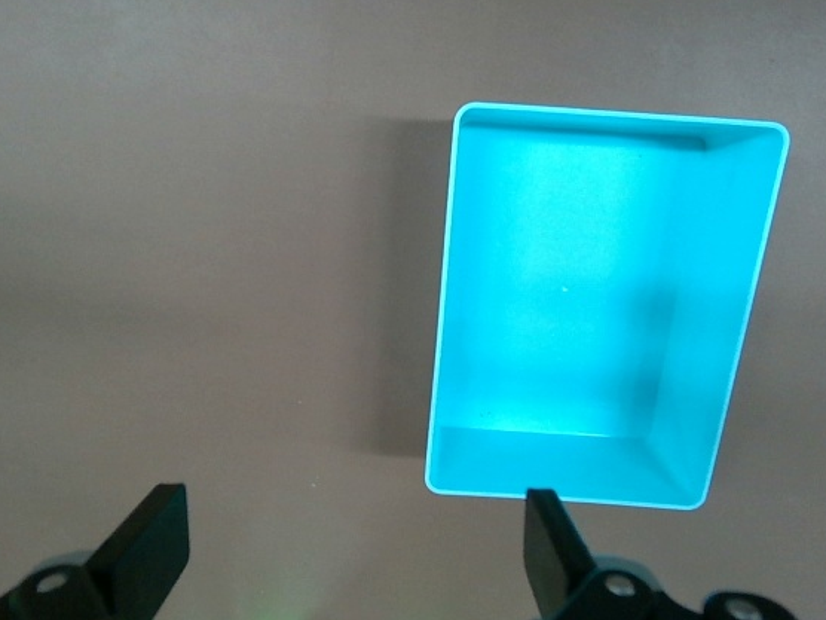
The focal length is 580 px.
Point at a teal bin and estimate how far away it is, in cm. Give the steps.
Pixel: (606, 232)
Edge pixels: (441, 294), (747, 319)
Size in the image = √((747 - 441)² + (319 - 294)²) = 307 px
Physical size ≈ 25.3 cm
Distance from the camera = focal length × physical size / size in the image = 580 × 25.3 / 307 = 47.8 cm
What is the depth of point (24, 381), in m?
0.588
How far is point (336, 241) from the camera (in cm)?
54.0
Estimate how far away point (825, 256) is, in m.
0.528
